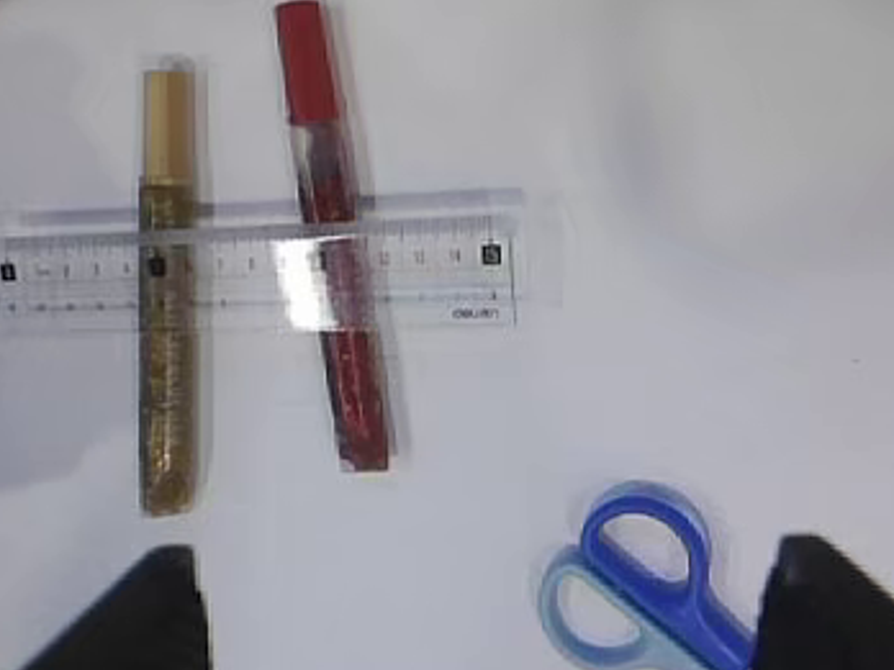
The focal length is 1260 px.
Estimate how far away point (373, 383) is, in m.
0.35
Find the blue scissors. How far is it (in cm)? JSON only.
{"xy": [689, 640], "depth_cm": 33.0}
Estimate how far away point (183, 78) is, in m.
0.36
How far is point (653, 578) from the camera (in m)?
0.34
